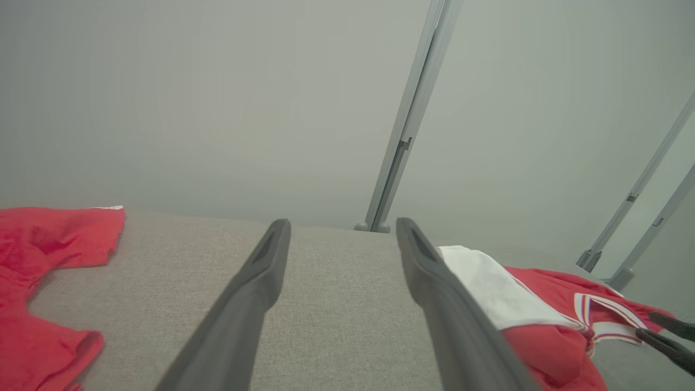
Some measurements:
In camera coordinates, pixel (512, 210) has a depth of 894 millimeters.
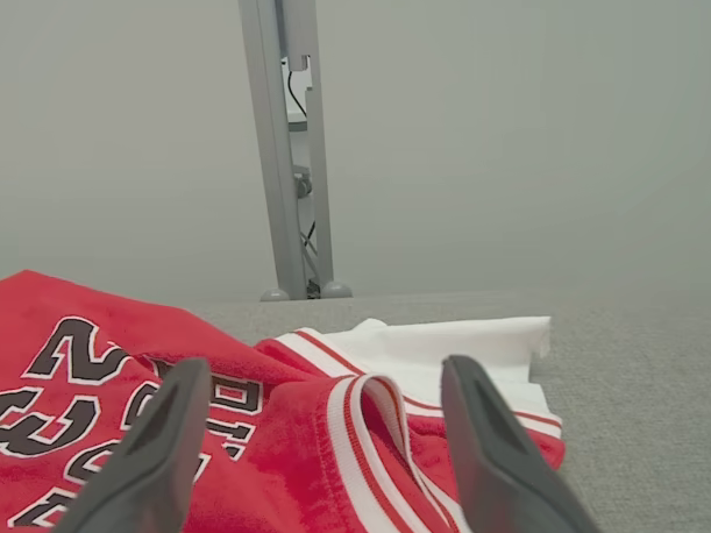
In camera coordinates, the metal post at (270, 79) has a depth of 616 millimeters.
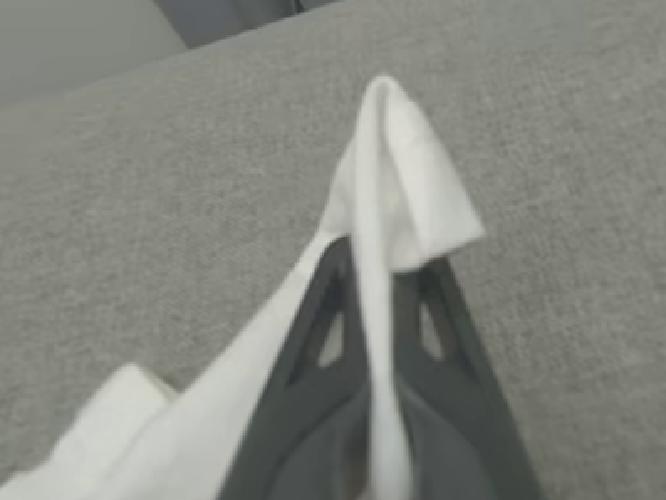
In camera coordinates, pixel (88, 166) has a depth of 179 millimeters.
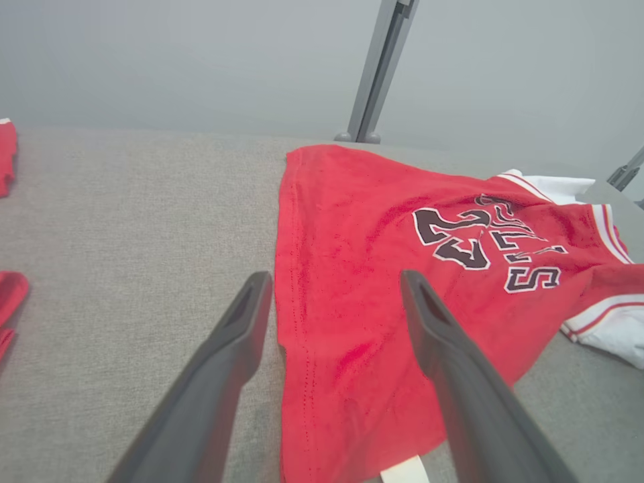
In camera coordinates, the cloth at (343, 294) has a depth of 233 millimeters.
